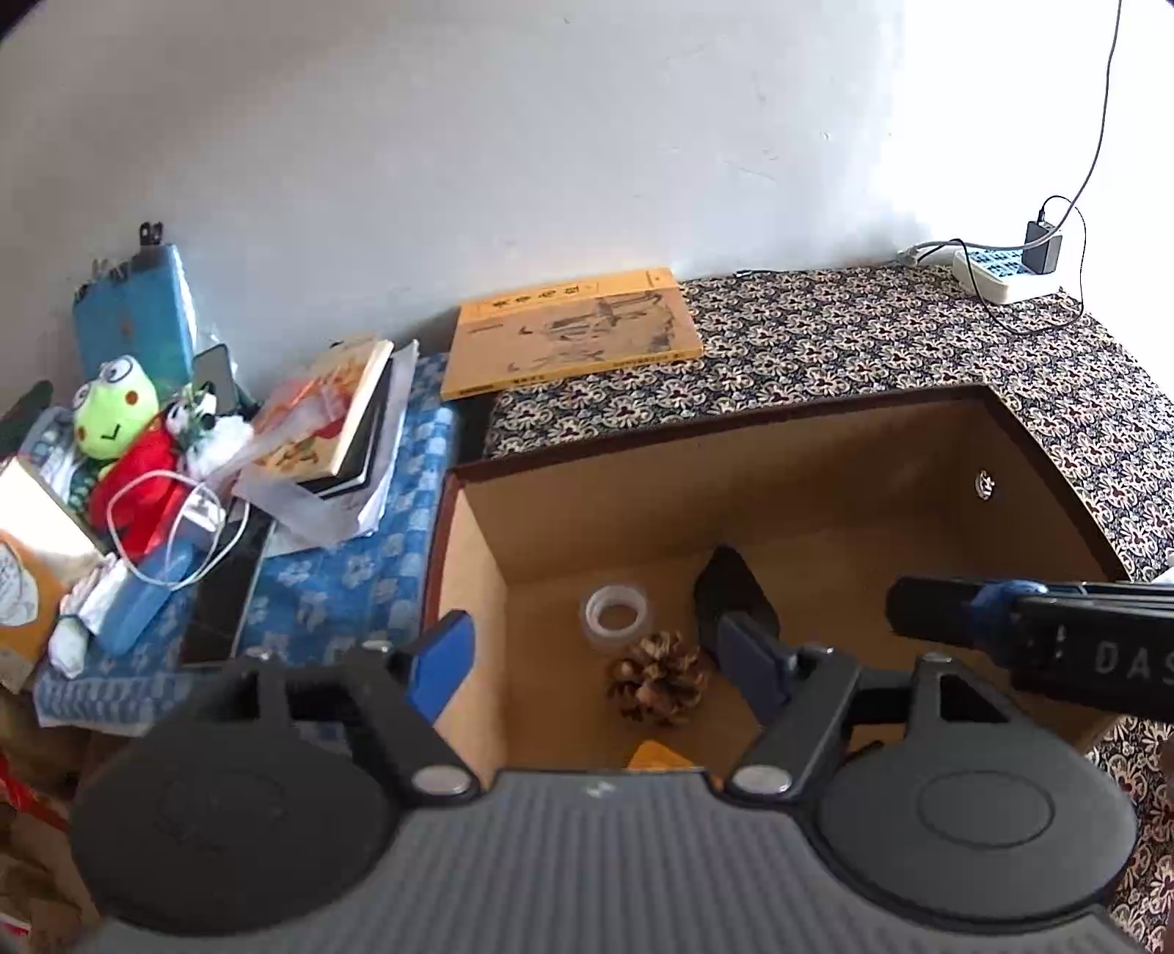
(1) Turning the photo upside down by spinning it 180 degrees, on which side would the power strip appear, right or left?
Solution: left
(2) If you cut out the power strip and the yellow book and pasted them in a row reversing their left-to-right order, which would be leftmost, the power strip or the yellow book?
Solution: the power strip
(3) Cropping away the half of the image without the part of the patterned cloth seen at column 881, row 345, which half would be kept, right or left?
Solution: right
